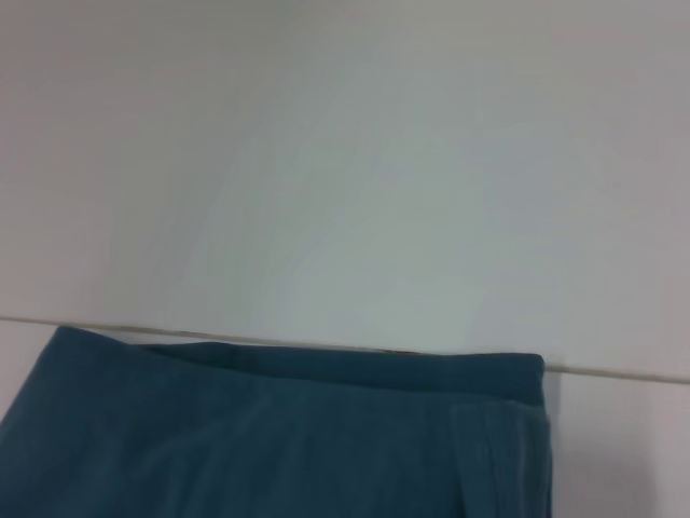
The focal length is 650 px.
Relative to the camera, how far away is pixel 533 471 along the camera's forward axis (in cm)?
25.9

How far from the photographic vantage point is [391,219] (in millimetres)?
380

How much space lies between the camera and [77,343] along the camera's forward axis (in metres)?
0.32

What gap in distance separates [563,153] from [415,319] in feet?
0.51

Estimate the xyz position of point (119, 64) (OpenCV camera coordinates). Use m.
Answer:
(-0.192, -0.163, 0.544)

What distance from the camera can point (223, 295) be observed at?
35.5 centimetres

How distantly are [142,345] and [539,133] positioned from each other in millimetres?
272

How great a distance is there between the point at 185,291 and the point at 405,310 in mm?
122

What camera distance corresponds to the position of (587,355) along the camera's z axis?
30.3cm

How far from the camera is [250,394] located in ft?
0.98

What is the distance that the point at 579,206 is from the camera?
1.213 ft

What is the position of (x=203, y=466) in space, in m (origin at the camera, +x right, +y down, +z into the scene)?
(-0.061, 0.084, 0.270)

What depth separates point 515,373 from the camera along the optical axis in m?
0.29

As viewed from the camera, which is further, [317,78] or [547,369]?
[317,78]

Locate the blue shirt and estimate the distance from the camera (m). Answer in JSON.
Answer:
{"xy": [271, 442], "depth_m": 0.278}

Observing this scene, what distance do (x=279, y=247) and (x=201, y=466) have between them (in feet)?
0.46

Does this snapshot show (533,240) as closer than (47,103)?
Yes

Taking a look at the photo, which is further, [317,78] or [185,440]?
[317,78]
